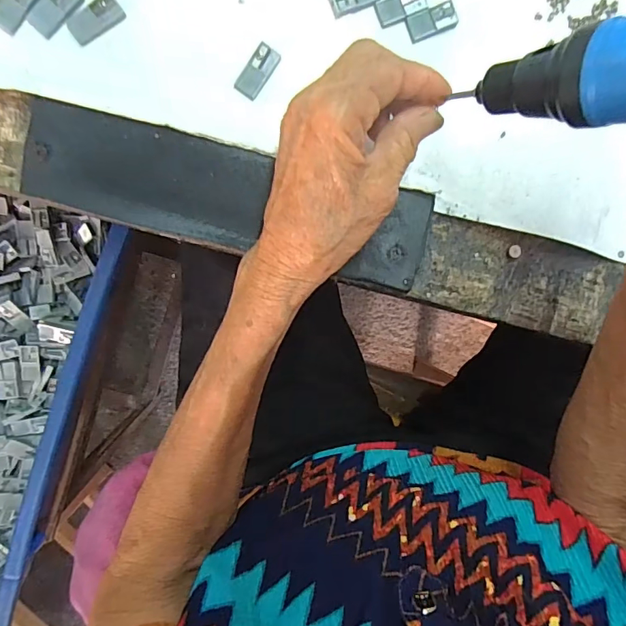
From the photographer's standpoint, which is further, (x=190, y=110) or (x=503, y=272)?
(x=503, y=272)

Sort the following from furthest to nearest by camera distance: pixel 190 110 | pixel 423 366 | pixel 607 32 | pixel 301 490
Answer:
1. pixel 423 366
2. pixel 301 490
3. pixel 190 110
4. pixel 607 32

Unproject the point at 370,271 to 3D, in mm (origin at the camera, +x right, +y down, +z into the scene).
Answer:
(32, -23, 263)

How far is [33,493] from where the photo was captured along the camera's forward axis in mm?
362

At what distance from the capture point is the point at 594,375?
22.8 cm

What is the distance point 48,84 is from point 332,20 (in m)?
0.15

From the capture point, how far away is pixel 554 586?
0.21 metres

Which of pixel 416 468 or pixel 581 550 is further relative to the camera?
pixel 416 468

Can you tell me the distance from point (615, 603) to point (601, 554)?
0.02 meters

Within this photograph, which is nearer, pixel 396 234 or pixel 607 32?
pixel 607 32

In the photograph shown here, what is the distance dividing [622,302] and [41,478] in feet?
1.33

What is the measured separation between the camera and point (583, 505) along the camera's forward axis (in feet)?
0.84

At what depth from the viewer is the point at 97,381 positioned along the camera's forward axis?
445 mm

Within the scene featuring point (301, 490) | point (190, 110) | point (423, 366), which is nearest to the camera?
point (190, 110)

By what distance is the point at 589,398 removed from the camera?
233 millimetres

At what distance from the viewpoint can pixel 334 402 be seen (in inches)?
14.69

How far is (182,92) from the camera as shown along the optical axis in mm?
249

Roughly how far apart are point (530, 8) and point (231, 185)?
0.674ft

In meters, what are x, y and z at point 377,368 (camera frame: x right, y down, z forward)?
(0.075, 0.064, 0.530)

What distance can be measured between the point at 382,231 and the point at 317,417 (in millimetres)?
157

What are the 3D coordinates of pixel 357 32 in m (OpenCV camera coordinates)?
(0.025, -0.156, 0.266)

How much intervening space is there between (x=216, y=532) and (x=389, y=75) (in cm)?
24.5

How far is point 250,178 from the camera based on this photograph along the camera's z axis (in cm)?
25.1
